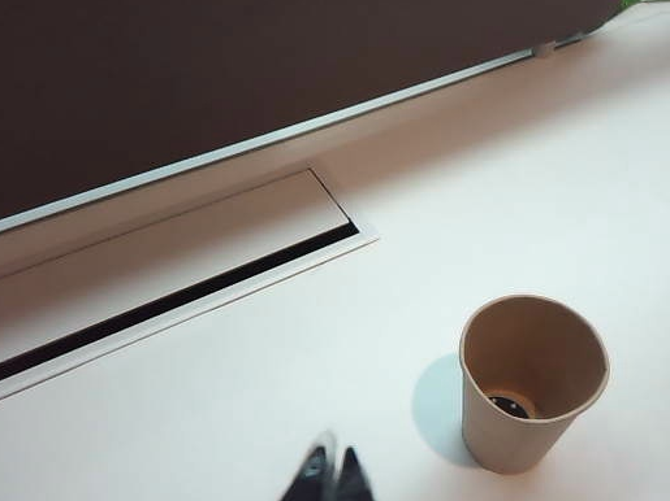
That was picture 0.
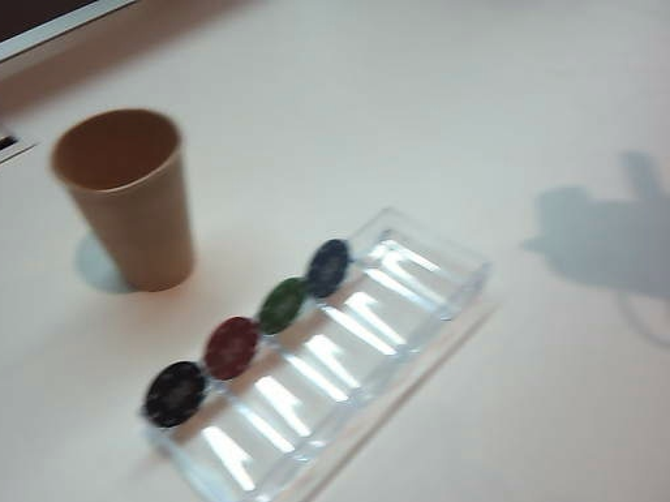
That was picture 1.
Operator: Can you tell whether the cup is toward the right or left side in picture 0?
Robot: Right.
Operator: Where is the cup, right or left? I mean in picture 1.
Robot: Left.
